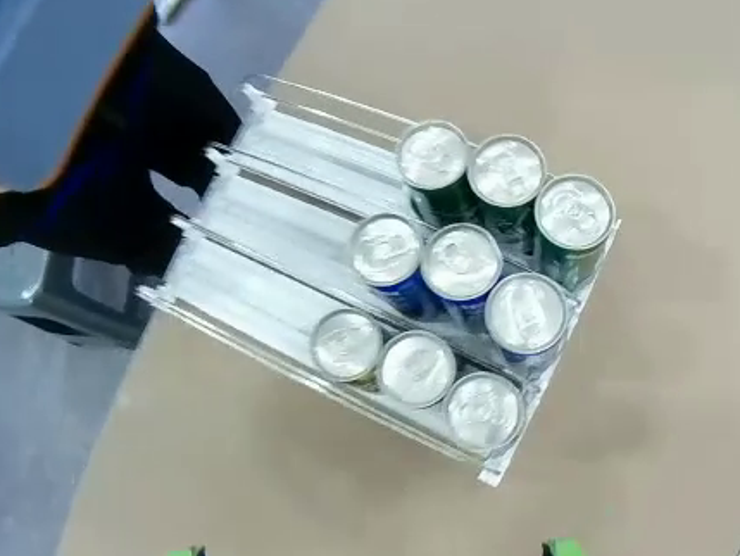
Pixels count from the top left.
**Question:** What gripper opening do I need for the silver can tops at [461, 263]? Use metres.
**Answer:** about 0.052 m

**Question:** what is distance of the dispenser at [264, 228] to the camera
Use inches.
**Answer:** about 22.9 in

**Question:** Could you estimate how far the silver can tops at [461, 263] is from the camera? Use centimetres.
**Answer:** about 39.3 cm

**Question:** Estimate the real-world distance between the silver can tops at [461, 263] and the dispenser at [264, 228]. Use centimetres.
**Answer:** about 25.7 cm

